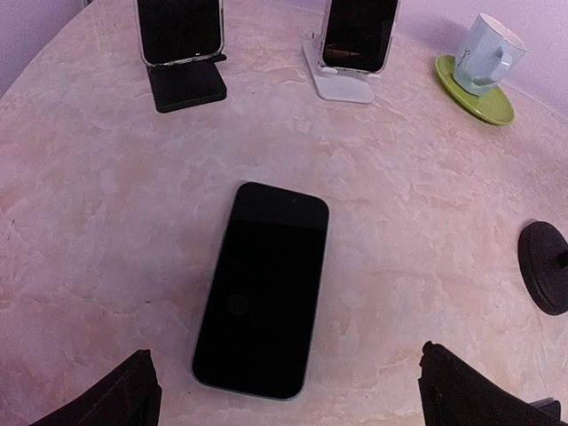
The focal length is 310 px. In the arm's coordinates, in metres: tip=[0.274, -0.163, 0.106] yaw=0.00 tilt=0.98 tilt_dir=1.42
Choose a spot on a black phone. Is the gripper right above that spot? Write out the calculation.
Black phone: pixel (180, 30)
Where the gripper would land: (256, 370)
Error right in the picture ≈ -0.080 m
Error up in the picture ≈ 0.244 m
Picture right, in the arm's axes = (cos(yaw), sin(yaw)) = (cos(0.00), sin(0.00)) = (1.000, 0.000)
Picture up, in the arm's axes = (-sin(yaw), cos(yaw)) = (0.000, 1.000)
Move = error right · picture right + error up · picture up = -0.080 · (1.000, 0.000) + 0.244 · (0.000, 1.000) = (-0.080, 0.244) m
New position = tip + move = (0.274, -0.163) + (-0.080, 0.244) = (0.194, 0.081) m
Length of the move = √((-0.080)² + 0.244²) = 0.257 m
Lined up (within 0.02 m)? 0.257 ≥ 0.02, so no
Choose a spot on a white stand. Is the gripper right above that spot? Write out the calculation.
White stand: pixel (335, 84)
Where the gripper would land: (256, 370)
Error right in the picture ≈ 0.079 m
Error up in the picture ≈ 0.275 m
Picture right, in the arm's axes = (cos(yaw), sin(yaw)) = (cos(0.00), sin(0.00)) = (1.000, 0.000)
Picture up, in the arm's axes = (-sin(yaw), cos(yaw)) = (0.000, 1.000)
Move = error right · picture right + error up · picture up = 0.079 · (1.000, 0.000) + 0.275 · (0.000, 1.000) = (0.079, 0.275) m
New position = tip + move = (0.274, -0.163) + (0.079, 0.275) = (0.353, 0.112) m
Length of the move = √(0.079² + 0.275²) = 0.286 m
Lined up (within 0.02 m)? 0.286 ≥ 0.02, so no
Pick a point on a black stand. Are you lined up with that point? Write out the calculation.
Black stand: pixel (182, 86)
Where the gripper would land: (256, 370)
Error right in the picture ≈ -0.079 m
Error up in the picture ≈ 0.241 m
Picture right, in the arm's axes = (cos(yaw), sin(yaw)) = (cos(0.00), sin(0.00)) = (1.000, 0.000)
Picture up, in the arm's axes = (-sin(yaw), cos(yaw)) = (0.000, 1.000)
Move = error right · picture right + error up · picture up = -0.079 · (1.000, 0.000) + 0.241 · (0.000, 1.000) = (-0.079, 0.241) m
New position = tip + move = (0.274, -0.163) + (-0.079, 0.241) = (0.195, 0.078) m
Length of the move = √((-0.079)² + 0.241²) = 0.254 m
Lined up (within 0.02 m)? 0.254 ≥ 0.02, so no
